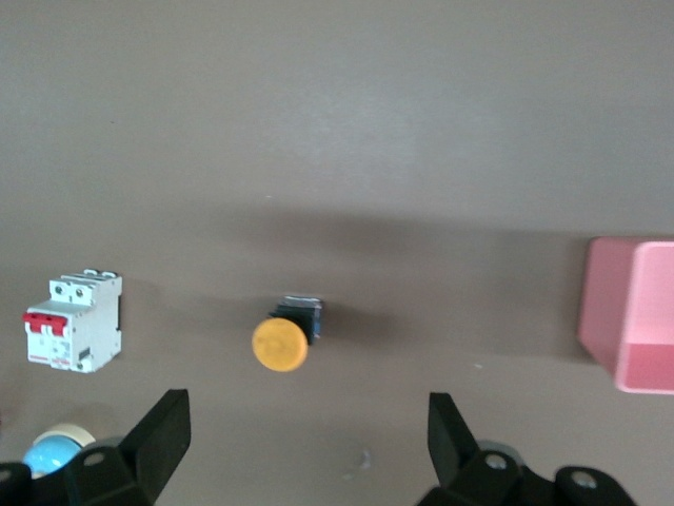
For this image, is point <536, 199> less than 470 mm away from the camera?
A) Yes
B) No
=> A) Yes
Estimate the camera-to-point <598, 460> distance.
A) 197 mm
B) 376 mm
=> B) 376 mm
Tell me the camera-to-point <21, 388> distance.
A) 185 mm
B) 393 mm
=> B) 393 mm
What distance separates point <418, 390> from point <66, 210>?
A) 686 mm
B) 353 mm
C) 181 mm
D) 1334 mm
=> B) 353 mm
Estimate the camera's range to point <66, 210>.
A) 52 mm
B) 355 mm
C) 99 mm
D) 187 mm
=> B) 355 mm
